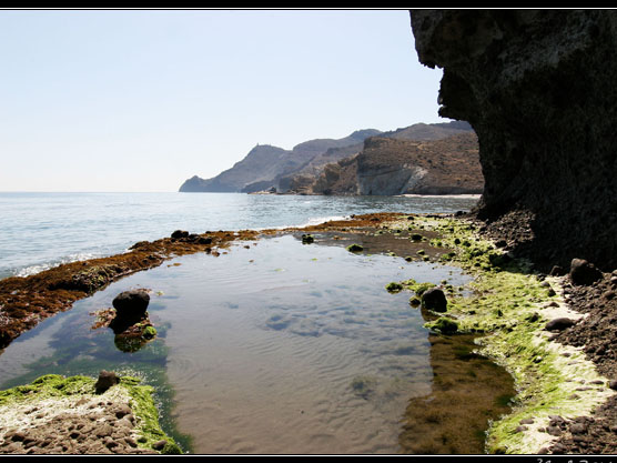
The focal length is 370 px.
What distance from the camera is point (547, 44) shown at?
54.2 feet

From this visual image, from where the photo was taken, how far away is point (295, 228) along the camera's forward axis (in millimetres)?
40471

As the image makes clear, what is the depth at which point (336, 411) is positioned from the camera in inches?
269

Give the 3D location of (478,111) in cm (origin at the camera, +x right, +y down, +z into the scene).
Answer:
(1358, -952, 2905)

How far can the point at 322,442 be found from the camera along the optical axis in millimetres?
5947

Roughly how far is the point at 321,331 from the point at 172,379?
166 inches

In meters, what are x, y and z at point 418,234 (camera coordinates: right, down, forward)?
(8.57, 0.26, 28.40)

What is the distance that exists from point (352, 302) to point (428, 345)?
4.34 metres

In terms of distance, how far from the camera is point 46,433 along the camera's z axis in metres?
6.16

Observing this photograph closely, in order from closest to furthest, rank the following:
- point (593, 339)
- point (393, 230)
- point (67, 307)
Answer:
point (593, 339), point (67, 307), point (393, 230)

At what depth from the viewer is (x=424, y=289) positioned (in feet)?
45.3

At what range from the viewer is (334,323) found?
11.4 m

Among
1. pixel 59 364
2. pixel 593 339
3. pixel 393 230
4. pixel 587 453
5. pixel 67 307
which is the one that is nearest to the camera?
pixel 587 453

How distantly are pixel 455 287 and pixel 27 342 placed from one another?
14296 mm

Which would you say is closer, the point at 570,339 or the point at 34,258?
the point at 570,339

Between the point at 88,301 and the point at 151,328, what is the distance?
564 cm

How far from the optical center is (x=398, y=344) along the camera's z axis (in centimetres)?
949

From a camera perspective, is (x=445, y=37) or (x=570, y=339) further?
(x=445, y=37)

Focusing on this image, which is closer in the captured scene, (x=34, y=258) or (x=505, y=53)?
(x=505, y=53)

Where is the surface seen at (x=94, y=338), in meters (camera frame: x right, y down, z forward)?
(-6.26, 3.14, 11.24)

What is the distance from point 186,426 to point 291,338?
430cm

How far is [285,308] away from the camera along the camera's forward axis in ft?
43.1

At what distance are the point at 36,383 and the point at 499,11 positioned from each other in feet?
82.6
